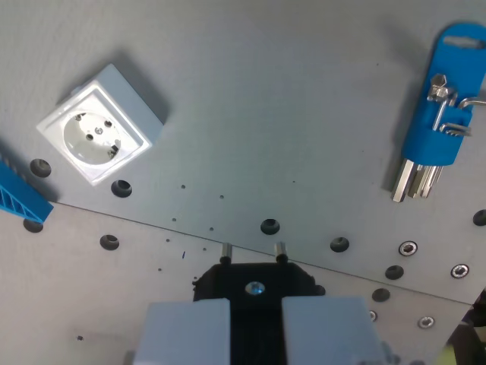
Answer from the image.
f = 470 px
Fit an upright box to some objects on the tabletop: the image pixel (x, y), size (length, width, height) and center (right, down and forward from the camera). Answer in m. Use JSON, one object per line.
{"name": "white power socket", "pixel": [105, 124], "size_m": [0.062, 0.060, 0.051], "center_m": [-0.106, -0.045, 0.359]}

